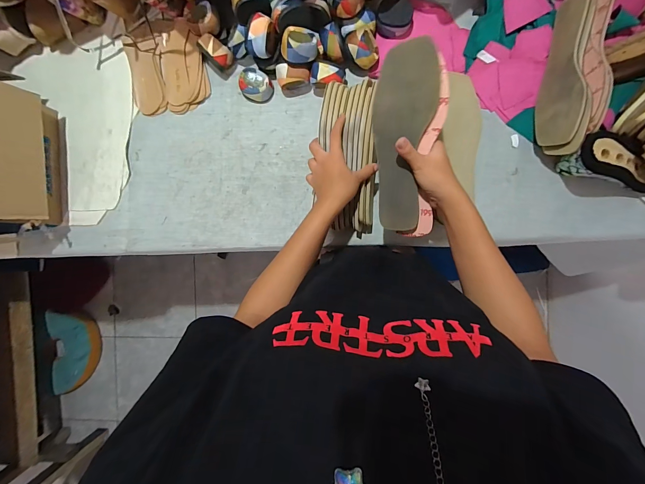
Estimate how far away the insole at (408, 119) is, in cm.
40.8
